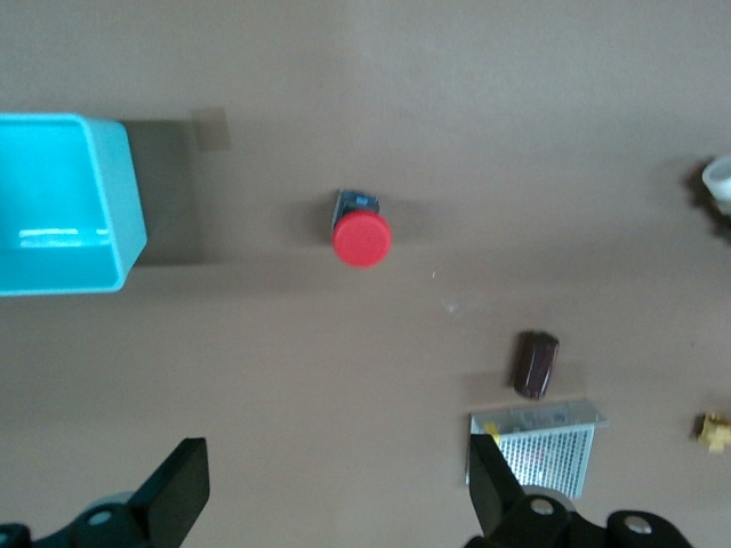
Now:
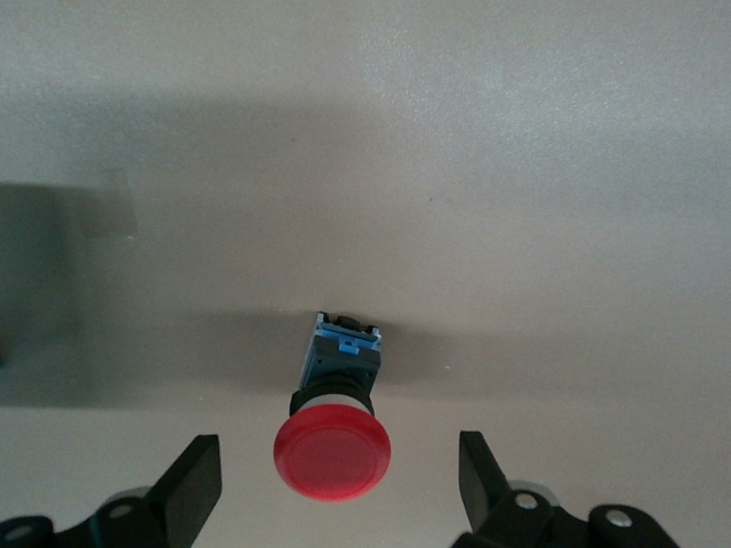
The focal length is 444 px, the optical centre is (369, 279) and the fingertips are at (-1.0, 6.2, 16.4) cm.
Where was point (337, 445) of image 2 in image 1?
[364, 229]
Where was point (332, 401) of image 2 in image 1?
[359, 214]
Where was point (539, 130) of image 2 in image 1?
[459, 71]
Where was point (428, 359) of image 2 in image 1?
[407, 216]
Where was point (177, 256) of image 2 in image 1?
[256, 160]
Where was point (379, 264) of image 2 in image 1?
[375, 157]
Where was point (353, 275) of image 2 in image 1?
[360, 165]
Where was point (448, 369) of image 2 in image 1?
[419, 222]
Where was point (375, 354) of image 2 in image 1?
[376, 205]
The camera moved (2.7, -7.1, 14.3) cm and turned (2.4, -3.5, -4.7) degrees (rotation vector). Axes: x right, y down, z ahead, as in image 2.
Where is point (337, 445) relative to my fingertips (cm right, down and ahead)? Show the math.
In image 1: (364, 229)
Lens distortion: small
Without the rotation = (364, 229) rotated by (-2.4, 3.5, 4.7) degrees = (394, 249)
Parallax in y = 249 − 445 = -196 px
Pixels from centre = 249 − 279 = -30 px
Depth = (focal length × move down − pixels from centre × move ahead) ÷ parallax = (444 × (-7.1) − (-30) × 14.3) ÷ (-196) = (-3152.4 − (-429)) ÷ (-196) = -2723.4 ÷ (-196) = 13.9 cm
Right of the camera = (x − centre x) × depth ÷ focal length = (337 − 369) × 13.9 ÷ 444 = -1.0 cm
Down from the camera = (y − centre y) × depth ÷ focal length = (445 − 279) × 13.9 ÷ 444 = 5.2 cm
From the fingertips = (right, down, depth) − fingertips = (-1.0, 5.2, 13.9) − (-1.0, 6.2, 16.4) = (0.0, -1.0, -2.5) cm
Between the fingers? maybe
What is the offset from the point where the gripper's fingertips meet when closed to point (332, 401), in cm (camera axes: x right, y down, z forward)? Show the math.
In image 1: (359, 214)
Lens distortion: small
Without the rotation = (359, 214) rotated by (-2.4, 3.5, 4.7) degrees = (391, 233)
Parallax in y = 233 − 401 = -168 px
Pixels from centre = 233 − 279 = -46 px
Depth = (focal length × move down − pixels from centre × move ahead) ÷ parallax = (444 × (-7.1) − (-46) × 14.3) ÷ (-168) = (-3152.4 − (-657.8)) ÷ (-168) = -2494.6 ÷ (-168) = 14.8 cm
Right of the camera = (x − centre x) × depth ÷ focal length = (332 − 369) × 14.8 ÷ 444 = -1.2 cm
Down from the camera = (y − centre y) × depth ÷ focal length = (401 − 279) × 14.8 ÷ 444 = 4.1 cm
From the fingertips = (right, down, depth) − fingertips = (-1.2, 4.1, 14.8) − (-1.0, 6.2, 16.4) = (-0.2, -2.1, -1.6) cm
Between the fingers? no
